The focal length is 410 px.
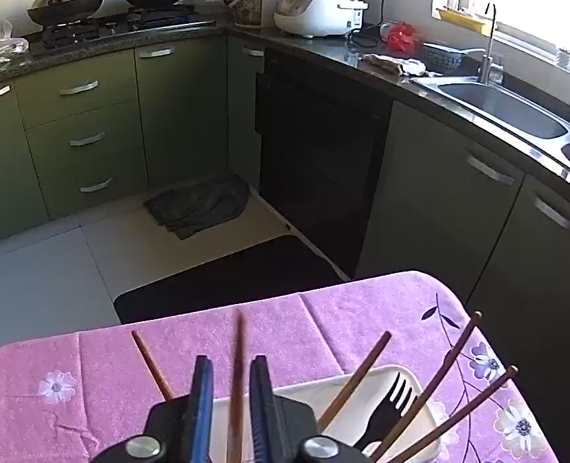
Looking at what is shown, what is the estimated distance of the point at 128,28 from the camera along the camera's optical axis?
1429 mm

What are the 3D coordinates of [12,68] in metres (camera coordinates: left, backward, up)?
(0.929, -1.125, 0.611)

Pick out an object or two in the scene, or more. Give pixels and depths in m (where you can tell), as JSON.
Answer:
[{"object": "black fork", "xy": [392, 399], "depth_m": 0.224}, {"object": "chopstick", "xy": [234, 399]}, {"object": "sink", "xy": [498, 108], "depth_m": 1.125}]

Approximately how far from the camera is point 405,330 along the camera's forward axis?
17.80 inches

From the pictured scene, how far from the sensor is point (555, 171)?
0.694m

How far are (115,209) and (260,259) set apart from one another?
735 mm

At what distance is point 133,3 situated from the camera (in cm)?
149.3

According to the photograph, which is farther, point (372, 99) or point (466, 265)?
point (372, 99)

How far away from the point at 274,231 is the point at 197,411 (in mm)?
1651

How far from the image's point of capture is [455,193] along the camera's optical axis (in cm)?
93.4

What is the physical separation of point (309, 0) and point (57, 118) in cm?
101.4

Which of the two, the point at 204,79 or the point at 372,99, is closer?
the point at 372,99

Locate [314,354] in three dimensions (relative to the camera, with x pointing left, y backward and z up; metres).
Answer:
(-0.033, -0.417, -0.128)

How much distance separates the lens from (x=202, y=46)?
1526 mm

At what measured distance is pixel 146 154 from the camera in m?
1.668

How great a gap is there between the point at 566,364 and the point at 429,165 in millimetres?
594

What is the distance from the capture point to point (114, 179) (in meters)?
1.644

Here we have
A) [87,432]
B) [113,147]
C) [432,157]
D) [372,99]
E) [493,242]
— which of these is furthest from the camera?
[113,147]
